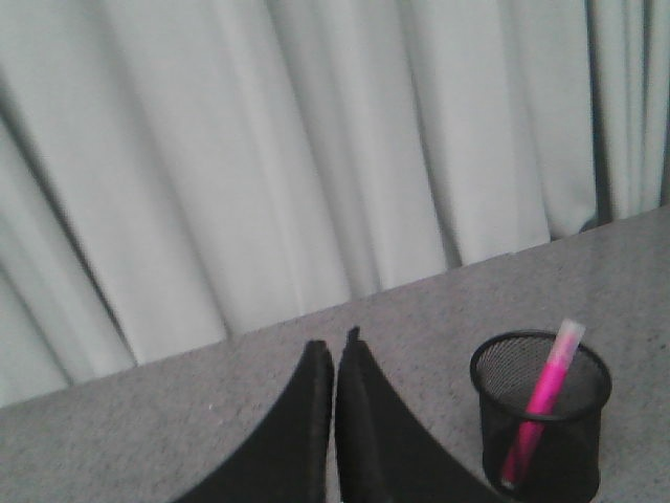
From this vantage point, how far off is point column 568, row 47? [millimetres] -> 644 millimetres.
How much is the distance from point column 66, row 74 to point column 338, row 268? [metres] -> 0.346 metres.
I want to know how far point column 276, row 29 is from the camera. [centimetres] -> 52.7 centimetres.
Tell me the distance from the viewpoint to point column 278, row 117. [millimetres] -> 523 millimetres.
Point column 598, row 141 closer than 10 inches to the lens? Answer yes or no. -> No.
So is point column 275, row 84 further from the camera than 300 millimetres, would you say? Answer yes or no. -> Yes.
